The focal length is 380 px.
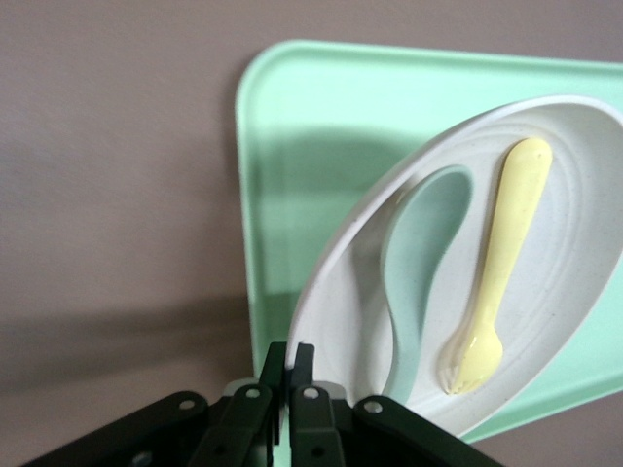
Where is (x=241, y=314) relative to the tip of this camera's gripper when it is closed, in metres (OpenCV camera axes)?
(-0.030, -0.019, 0.046)

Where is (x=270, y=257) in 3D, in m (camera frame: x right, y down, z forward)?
(-0.024, 0.011, 0.203)

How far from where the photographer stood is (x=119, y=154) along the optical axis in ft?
0.572

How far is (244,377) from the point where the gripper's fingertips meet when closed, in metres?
0.065

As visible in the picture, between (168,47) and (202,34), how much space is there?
0.017 m

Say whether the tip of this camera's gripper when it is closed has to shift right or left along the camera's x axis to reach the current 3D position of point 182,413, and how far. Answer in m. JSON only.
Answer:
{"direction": "left", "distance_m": 0.027}

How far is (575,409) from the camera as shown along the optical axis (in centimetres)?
34.1

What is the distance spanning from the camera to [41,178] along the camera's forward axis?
0.545ft

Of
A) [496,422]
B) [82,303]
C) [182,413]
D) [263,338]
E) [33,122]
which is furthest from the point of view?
[496,422]

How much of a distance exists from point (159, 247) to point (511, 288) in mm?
192

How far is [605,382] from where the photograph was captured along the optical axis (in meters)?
0.346

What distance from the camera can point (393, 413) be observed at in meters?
0.109

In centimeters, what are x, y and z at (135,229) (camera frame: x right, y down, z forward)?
(-8.7, -0.4, 18.3)

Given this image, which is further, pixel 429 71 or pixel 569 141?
pixel 429 71

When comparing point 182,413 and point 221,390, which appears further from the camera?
point 221,390

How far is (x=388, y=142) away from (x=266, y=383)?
14.6cm

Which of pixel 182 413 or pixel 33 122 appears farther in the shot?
pixel 33 122

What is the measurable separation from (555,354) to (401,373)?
0.112m

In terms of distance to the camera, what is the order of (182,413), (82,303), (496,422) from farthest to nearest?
(496,422) → (82,303) → (182,413)

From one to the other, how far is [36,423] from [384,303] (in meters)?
0.182

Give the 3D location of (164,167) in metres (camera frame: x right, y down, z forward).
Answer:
(-0.073, -0.034, 0.182)

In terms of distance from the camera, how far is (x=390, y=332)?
18.8 cm

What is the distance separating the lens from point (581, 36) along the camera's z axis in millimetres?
248

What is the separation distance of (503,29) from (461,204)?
13.9 cm

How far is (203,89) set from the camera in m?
0.181

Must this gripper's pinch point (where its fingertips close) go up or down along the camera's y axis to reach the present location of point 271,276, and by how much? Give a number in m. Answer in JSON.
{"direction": "up", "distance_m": 0.041}

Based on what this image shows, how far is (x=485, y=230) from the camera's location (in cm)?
18.6
